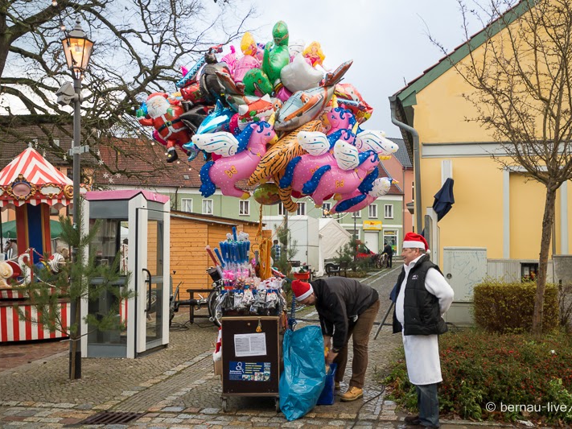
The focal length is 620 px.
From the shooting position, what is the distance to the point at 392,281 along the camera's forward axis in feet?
88.3

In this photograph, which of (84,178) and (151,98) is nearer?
(151,98)

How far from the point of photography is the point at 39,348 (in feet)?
37.8

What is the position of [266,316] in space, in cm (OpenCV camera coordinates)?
(-21, 112, 675)

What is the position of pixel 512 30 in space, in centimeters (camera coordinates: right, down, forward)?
(477, -385, 1292)

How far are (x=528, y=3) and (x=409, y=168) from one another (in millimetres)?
55747

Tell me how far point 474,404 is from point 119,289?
5.28m

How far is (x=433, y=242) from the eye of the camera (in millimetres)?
12525

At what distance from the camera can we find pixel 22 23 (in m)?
15.3

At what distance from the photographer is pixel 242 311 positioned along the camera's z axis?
6.82 meters

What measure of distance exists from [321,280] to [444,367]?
158 cm

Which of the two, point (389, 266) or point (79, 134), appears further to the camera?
point (389, 266)

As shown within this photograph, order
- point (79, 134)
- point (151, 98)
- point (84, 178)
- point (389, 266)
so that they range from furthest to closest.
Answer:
point (389, 266)
point (84, 178)
point (79, 134)
point (151, 98)

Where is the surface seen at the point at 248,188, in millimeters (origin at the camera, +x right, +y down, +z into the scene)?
(-436, -297, 7108)

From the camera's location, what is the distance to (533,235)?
1318 cm

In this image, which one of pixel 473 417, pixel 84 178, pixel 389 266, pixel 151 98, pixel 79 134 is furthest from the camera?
pixel 389 266

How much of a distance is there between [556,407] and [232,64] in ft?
16.5

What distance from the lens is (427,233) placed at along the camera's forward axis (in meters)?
12.5

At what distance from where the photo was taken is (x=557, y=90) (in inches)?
334

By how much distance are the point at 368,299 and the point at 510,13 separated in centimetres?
790

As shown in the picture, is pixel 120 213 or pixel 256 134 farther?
pixel 120 213

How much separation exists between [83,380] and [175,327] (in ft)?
16.6

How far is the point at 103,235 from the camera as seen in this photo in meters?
10.4
